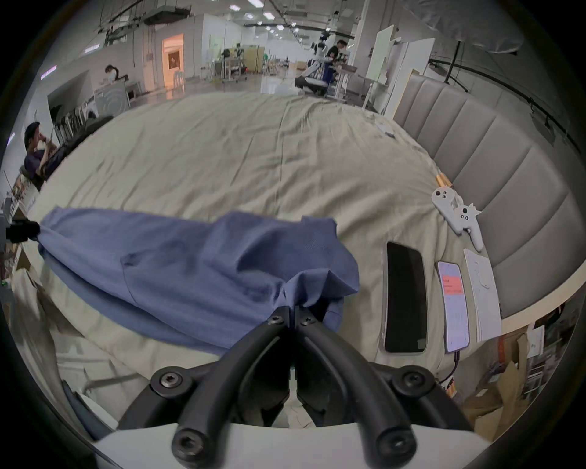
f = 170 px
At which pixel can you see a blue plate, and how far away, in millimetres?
Not in view
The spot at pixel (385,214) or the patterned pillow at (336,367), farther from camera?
Patterned pillow not visible
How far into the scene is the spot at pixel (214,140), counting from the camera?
354 mm
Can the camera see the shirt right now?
Yes
